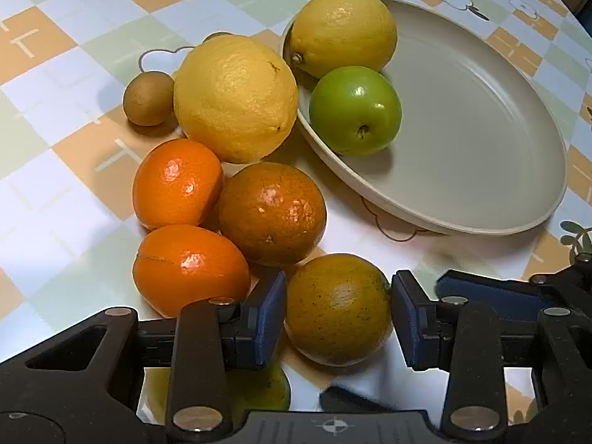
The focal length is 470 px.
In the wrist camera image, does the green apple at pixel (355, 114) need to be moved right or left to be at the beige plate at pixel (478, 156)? Right
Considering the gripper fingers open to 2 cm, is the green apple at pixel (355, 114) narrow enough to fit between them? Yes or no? No
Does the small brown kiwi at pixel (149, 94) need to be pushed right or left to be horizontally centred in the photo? Right
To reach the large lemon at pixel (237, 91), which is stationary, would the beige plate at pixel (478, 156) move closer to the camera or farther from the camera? Closer
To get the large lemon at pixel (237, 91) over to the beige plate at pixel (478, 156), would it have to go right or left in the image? Right
